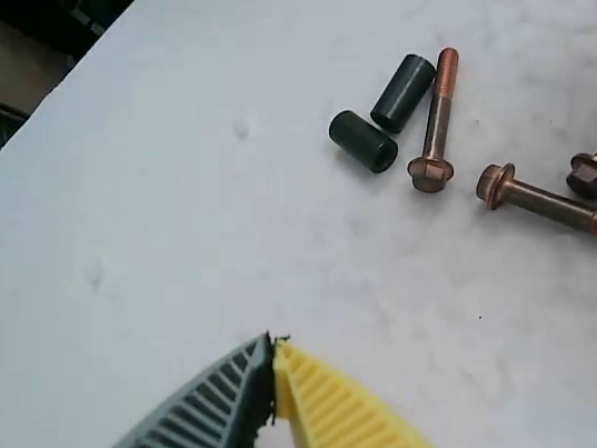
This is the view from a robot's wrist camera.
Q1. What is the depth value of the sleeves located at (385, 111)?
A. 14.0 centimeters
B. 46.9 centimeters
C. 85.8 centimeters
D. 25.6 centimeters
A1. D

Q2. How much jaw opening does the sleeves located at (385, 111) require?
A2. 1.8 centimeters

